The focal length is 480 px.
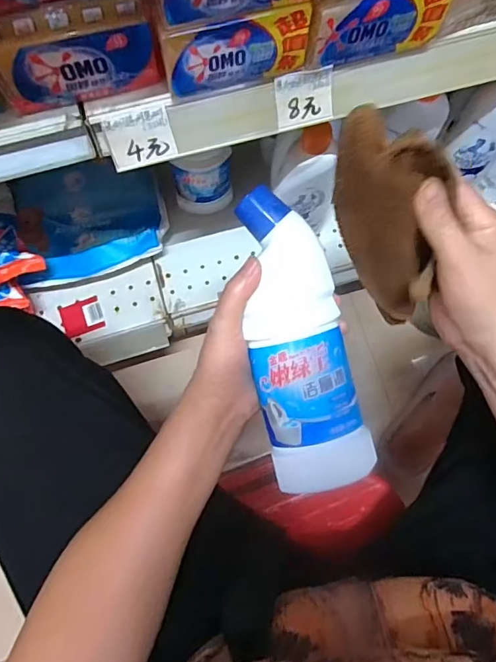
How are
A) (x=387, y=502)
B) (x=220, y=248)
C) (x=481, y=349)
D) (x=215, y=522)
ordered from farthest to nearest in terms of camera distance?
(x=220, y=248), (x=387, y=502), (x=215, y=522), (x=481, y=349)

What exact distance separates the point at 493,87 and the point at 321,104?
0.726ft

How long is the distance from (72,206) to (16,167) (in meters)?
0.26

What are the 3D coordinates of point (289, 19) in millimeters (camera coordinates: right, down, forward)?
(30, -220, 325)

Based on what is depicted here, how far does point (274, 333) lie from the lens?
37.9 cm

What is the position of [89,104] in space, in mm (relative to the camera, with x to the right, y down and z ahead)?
(-125, -180, 371)

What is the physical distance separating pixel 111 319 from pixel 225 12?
0.45m

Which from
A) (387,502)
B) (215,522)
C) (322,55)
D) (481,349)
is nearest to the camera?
(481,349)

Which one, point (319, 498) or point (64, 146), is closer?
point (64, 146)

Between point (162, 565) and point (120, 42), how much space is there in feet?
1.19

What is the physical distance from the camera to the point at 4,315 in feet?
1.40

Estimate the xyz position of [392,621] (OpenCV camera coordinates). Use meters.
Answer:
(0.089, 0.178, 0.313)

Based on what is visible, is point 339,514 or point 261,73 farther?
point 339,514

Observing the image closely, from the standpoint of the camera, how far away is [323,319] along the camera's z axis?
0.37 m

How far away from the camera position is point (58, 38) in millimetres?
309

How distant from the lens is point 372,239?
342 mm

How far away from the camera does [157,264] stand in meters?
0.68

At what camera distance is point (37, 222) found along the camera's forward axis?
0.63m

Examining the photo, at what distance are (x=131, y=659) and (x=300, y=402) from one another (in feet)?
0.65

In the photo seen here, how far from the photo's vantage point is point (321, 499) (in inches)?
21.88

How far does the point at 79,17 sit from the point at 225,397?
0.939ft

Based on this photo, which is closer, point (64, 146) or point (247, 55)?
point (247, 55)

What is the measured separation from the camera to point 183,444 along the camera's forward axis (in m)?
0.36
